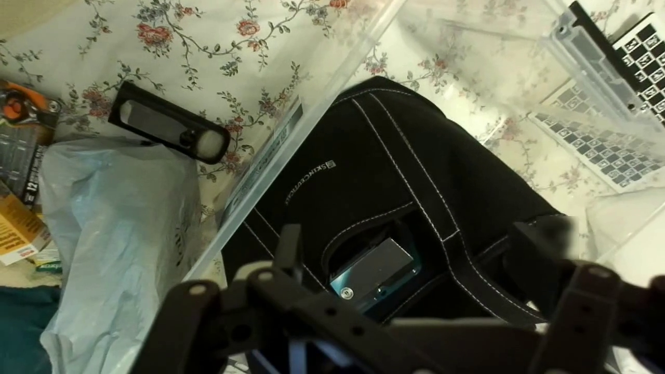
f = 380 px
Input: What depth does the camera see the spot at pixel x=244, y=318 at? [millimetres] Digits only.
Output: 112
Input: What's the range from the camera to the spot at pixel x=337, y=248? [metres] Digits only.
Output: 0.428
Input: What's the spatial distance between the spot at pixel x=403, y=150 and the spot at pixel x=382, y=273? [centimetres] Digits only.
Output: 13.7
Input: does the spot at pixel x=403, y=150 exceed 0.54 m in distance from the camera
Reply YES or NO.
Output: NO
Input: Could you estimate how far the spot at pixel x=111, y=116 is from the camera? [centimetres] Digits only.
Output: 49.6
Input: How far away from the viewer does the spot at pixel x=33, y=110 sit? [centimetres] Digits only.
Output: 46.4
